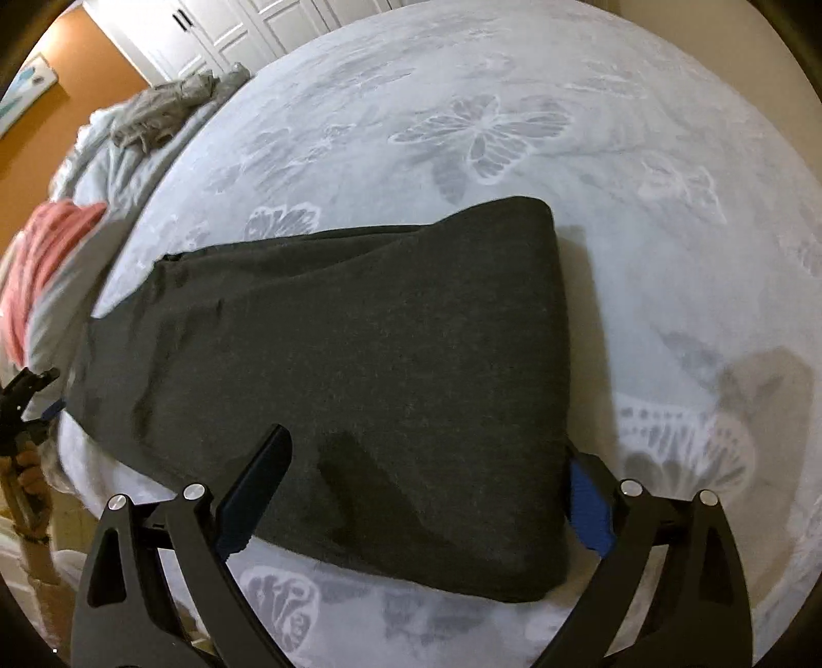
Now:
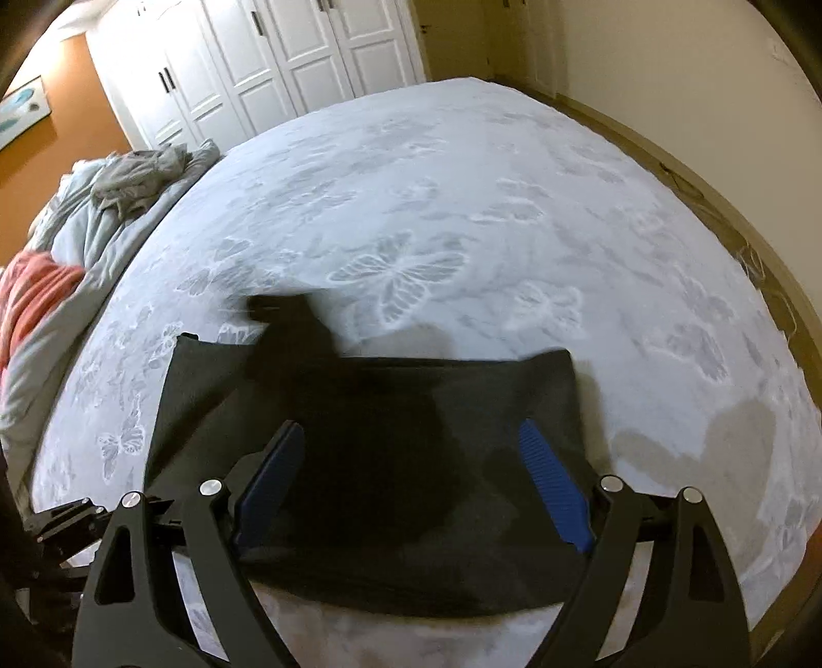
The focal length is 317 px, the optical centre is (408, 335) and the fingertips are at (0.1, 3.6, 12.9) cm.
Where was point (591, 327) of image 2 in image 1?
[730, 212]
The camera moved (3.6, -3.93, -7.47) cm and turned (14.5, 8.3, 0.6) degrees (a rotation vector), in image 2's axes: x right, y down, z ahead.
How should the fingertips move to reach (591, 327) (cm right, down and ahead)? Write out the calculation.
Match in image 1: (730, 212)
Lens distortion: too large to triangulate
Depth by eye ≈ 22.3 cm
Right of the camera ≈ 14.6 cm
Down from the camera ≈ -0.6 cm
Offset = (right, down, depth) − fingertips = (14.6, -0.6, 22.3) − (0.1, 3.6, 12.9) = (14.5, -4.2, 9.4) cm
If I closed now, would that point be between the fingertips? no
